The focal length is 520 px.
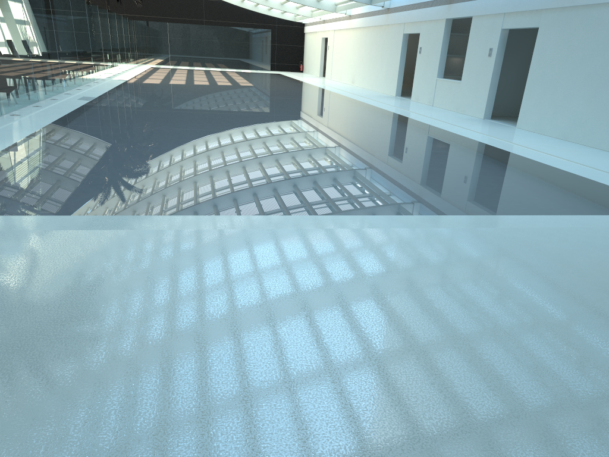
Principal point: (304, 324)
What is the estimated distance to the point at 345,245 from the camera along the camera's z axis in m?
4.46

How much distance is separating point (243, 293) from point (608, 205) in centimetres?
533

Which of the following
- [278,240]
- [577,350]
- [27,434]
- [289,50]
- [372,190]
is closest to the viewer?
[27,434]

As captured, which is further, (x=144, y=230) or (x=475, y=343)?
(x=144, y=230)

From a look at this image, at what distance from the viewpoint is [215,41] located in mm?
36060

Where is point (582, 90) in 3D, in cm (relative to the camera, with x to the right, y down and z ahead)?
(591, -498, 1103)

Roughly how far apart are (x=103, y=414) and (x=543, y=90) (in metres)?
13.3

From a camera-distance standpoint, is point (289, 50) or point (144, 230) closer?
point (144, 230)

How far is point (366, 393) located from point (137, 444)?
1.08m

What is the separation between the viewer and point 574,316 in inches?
135

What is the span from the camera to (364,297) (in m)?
3.53

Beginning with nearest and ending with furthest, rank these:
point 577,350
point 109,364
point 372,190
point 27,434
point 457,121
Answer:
point 27,434 → point 109,364 → point 577,350 → point 372,190 → point 457,121

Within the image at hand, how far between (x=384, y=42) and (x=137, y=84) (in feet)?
34.7

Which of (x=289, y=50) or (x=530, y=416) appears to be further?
(x=289, y=50)

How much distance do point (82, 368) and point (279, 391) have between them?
1.00 m

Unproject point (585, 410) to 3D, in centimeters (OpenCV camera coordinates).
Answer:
(136, 41, 250)

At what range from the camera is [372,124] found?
1277cm

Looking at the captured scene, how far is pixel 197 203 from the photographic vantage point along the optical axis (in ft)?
18.2

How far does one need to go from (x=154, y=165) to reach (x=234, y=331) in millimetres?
4957

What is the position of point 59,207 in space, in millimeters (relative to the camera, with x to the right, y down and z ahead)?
(-2423, -1158, 5133)

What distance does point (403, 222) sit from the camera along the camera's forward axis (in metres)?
5.28

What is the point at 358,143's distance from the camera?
9926mm

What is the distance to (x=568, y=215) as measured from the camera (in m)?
5.92
